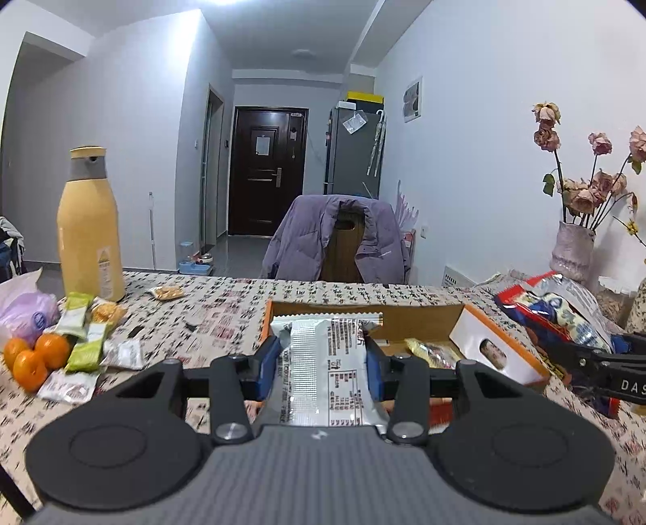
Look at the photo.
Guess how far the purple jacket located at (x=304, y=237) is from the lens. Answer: 122.2 cm.
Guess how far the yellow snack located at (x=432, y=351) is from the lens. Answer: 39.4 cm.
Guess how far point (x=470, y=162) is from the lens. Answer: 137.1 cm.
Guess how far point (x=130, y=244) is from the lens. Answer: 248.1 cm.
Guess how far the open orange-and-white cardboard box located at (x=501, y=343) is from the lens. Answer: 35.9 cm.
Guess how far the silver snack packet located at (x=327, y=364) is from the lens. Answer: 12.6 cm.
